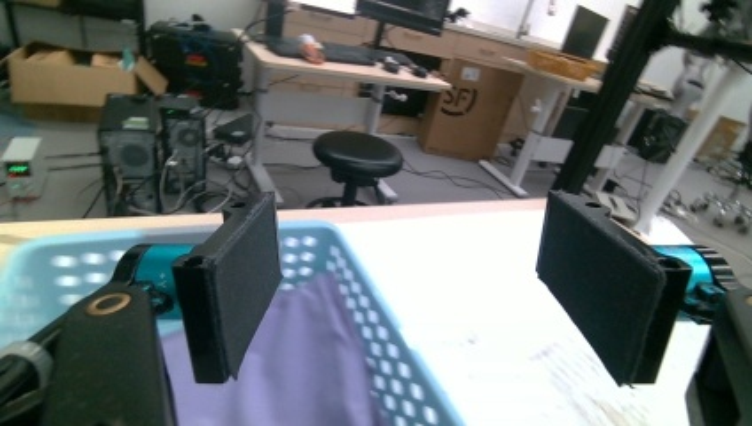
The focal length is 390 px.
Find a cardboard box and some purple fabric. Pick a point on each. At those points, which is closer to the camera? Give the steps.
Cardboard box: pixel (463, 121), depth ~ 270.9 cm
Purple fabric: pixel (302, 386), depth ~ 26.5 cm
Comparison: 26.5 < 270.9
Closer: purple fabric
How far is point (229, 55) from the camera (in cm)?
249.5
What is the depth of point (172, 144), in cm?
151.5
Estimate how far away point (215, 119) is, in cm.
252.0
